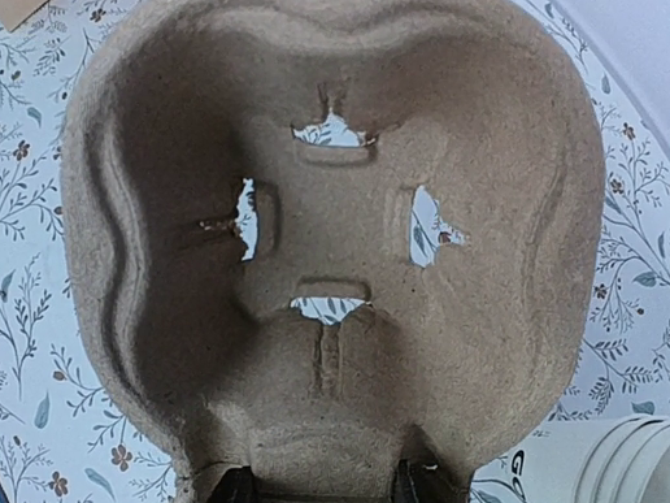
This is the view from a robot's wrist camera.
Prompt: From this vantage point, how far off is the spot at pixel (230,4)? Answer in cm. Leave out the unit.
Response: 6.8

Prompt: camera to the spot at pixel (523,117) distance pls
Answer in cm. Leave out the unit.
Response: 7.9

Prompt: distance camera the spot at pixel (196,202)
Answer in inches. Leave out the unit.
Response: 3.9

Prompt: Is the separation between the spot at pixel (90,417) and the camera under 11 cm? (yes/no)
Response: No.

